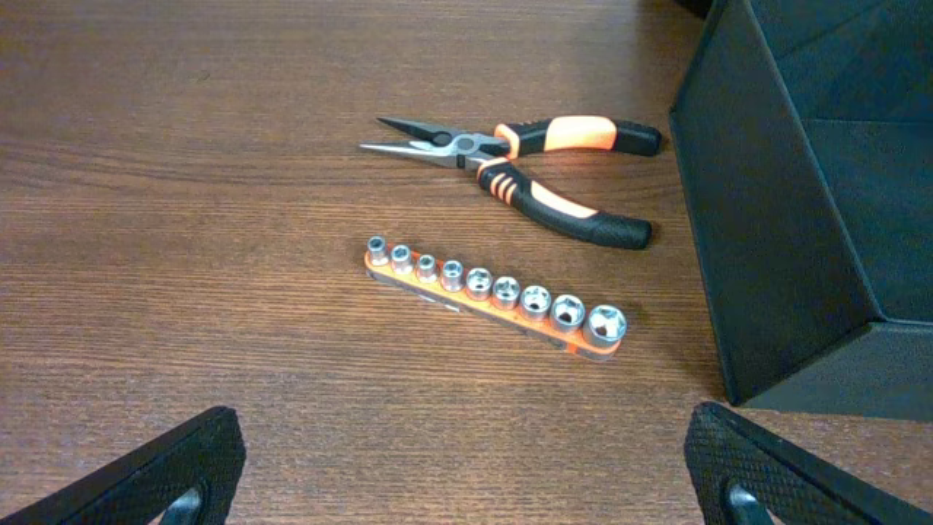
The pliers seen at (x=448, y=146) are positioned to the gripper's left.
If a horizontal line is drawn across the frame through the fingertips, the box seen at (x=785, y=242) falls above it.
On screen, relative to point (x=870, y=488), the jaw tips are higher.
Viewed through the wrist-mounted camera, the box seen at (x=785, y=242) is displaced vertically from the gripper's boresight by 0.8cm up.
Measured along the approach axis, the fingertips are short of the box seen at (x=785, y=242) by 7.8cm.
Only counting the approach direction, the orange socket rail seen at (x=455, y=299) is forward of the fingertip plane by 11.5cm.
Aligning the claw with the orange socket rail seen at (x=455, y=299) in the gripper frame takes 0.5cm to the left and 3.7cm down.
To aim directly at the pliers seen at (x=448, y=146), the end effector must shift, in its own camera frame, up.
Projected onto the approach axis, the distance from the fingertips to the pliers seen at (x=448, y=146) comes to 19.4cm.
